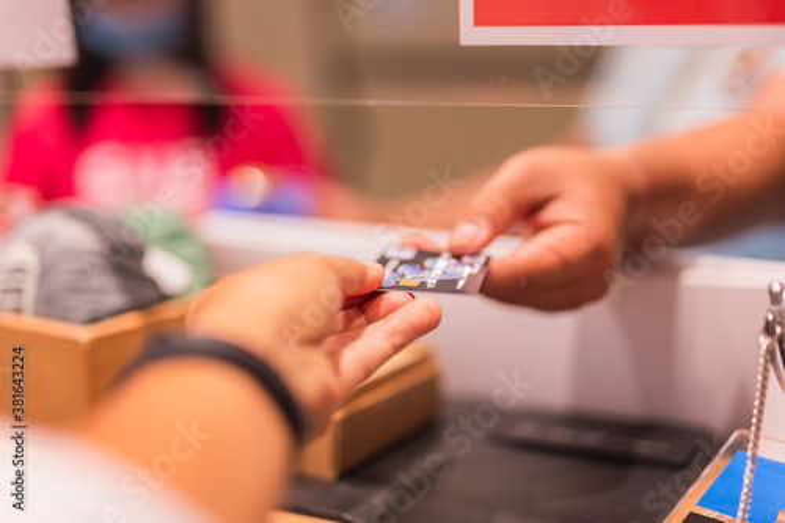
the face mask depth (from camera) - 142 cm
